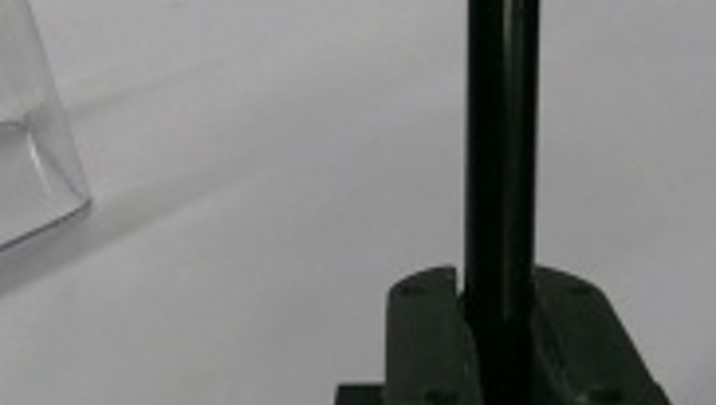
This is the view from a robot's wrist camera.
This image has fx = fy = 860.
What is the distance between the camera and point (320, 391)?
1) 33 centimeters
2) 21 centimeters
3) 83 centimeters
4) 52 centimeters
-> 2) 21 centimeters
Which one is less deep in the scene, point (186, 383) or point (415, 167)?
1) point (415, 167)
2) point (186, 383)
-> 2) point (186, 383)
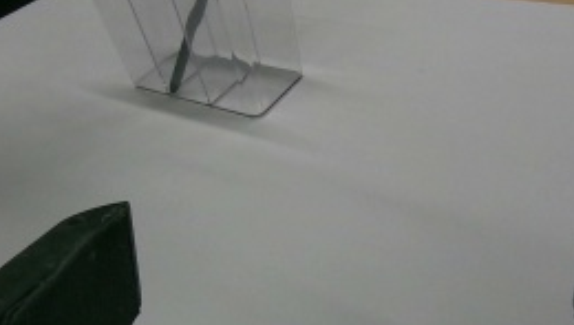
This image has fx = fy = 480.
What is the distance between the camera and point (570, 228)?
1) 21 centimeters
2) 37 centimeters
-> 1) 21 centimeters
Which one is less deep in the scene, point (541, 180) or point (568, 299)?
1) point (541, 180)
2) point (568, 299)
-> 2) point (568, 299)
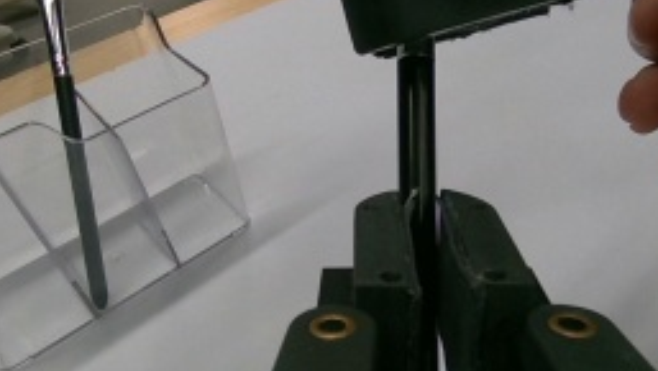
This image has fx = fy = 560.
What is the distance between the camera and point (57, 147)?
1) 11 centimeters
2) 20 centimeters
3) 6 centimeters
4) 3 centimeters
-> 2) 20 centimeters
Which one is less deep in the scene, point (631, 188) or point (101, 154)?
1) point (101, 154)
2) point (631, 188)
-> 1) point (101, 154)
